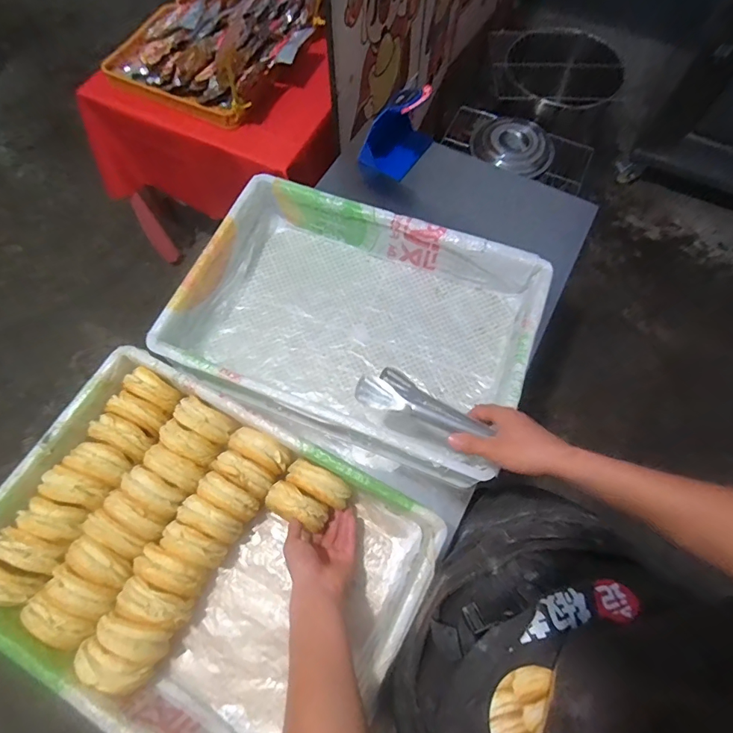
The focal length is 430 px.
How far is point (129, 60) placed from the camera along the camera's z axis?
123.3cm

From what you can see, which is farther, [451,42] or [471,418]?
[451,42]

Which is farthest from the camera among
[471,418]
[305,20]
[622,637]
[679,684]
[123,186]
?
[123,186]

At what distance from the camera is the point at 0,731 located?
1.314 metres

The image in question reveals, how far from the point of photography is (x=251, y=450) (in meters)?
0.659

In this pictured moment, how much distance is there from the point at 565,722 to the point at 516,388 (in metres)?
0.470

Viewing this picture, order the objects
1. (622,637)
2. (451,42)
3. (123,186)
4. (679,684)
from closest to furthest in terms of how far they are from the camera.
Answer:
(679,684) < (622,637) < (123,186) < (451,42)

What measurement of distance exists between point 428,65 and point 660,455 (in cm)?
154.8

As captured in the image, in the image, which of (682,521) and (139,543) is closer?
(682,521)

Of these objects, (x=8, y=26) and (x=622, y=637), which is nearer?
(x=622, y=637)

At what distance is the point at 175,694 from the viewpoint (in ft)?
2.011

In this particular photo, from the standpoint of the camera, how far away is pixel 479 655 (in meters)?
0.376

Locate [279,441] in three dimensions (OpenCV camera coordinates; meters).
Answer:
(-0.132, 0.114, 0.647)

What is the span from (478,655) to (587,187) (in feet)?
5.863

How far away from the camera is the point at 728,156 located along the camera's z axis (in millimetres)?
1816

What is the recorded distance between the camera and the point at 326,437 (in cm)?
77.6

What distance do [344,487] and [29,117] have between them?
2348mm

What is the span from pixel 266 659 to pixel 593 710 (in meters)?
0.542

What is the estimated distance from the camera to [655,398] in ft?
5.587

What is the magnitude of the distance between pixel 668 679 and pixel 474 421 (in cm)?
37.2

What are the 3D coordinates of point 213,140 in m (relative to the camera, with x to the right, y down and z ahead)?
(-0.427, -0.628, 1.186)

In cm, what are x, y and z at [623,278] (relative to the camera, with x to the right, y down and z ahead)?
(110.8, -38.1, 183.7)

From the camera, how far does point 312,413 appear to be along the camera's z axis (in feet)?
2.184
